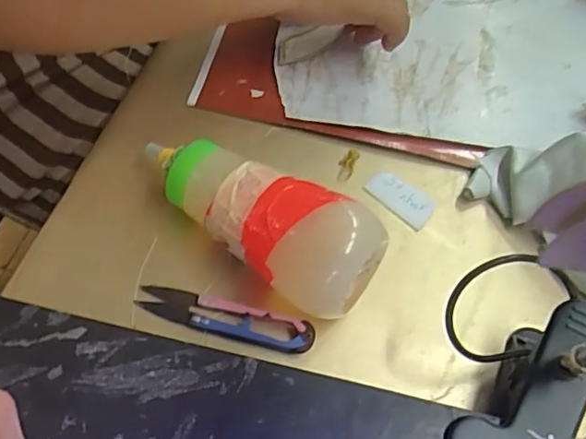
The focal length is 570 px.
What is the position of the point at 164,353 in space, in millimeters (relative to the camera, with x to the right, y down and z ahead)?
(-64, 67, 280)

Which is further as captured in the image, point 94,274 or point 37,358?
point 94,274

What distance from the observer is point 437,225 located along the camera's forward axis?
1.244 ft

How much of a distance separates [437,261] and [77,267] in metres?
0.221

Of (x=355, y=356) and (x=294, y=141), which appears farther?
(x=294, y=141)

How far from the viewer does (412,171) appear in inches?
15.87

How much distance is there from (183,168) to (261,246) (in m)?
0.073

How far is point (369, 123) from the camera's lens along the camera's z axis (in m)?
0.416

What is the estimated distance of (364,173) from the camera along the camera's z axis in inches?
15.50

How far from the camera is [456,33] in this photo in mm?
491

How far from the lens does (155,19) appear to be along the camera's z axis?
32.3cm

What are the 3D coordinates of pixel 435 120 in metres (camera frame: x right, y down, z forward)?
(0.107, -0.075, 0.431)

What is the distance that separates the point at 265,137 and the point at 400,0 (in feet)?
0.449

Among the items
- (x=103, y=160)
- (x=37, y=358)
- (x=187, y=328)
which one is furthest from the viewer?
(x=103, y=160)

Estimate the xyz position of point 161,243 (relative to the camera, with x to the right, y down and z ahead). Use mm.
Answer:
(-79, 14, 338)

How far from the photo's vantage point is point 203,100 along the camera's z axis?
41.0 centimetres

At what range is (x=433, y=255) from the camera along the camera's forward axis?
0.366 meters

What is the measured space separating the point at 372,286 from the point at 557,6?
367mm

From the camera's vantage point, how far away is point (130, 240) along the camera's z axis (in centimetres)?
33.9

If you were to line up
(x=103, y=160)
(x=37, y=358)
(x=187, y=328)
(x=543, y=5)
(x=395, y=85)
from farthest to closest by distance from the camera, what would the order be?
(x=543, y=5)
(x=395, y=85)
(x=103, y=160)
(x=187, y=328)
(x=37, y=358)

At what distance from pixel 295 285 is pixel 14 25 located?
202 millimetres

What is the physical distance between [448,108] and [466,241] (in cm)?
11.8

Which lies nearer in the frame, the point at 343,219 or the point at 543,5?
the point at 343,219
